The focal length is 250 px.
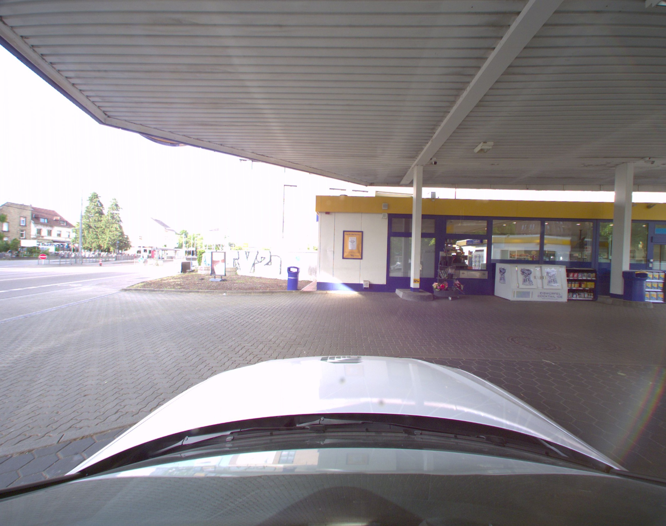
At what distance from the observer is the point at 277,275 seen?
16.0 metres

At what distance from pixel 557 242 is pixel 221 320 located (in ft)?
54.9

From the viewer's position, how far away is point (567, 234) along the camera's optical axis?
13512 millimetres

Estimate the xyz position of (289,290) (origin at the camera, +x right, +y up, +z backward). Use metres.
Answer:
(-1.81, -1.10, -9.46)

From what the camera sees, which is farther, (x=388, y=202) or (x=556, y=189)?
(x=556, y=189)

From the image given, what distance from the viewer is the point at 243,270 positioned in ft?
60.1

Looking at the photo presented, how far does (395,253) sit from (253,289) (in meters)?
5.74

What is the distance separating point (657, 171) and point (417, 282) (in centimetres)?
958

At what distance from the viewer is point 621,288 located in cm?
819

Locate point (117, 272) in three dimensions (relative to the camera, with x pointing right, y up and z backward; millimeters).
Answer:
(-19632, -926, -22233)

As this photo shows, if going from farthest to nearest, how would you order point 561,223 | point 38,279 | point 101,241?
point 101,241
point 38,279
point 561,223

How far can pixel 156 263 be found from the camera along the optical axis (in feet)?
107

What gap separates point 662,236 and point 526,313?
747 cm

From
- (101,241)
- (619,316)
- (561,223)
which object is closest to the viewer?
(619,316)

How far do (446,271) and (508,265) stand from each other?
6.83 feet

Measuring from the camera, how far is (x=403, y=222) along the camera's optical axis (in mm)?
9439

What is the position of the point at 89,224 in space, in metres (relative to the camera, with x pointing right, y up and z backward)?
(-62.26, 9.29, -62.53)

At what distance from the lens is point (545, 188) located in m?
10.6

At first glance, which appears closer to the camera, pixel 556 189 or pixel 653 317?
pixel 653 317

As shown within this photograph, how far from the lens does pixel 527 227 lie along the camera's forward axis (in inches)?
457

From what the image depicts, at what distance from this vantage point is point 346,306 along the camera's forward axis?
282 inches

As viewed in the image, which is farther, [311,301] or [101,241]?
[101,241]

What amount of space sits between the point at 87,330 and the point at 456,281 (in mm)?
9835
